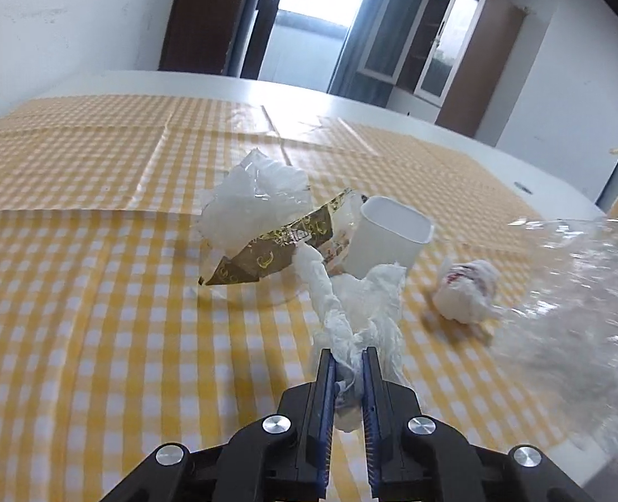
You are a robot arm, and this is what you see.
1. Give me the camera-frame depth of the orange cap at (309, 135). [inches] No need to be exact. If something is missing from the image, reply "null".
null
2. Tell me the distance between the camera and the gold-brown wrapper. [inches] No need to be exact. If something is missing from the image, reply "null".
Roughly 9 inches.
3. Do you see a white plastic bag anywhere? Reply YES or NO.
YES.
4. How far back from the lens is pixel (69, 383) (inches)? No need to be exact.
Roughly 6 inches.
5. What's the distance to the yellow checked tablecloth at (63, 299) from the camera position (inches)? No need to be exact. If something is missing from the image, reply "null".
Roughly 8 inches.
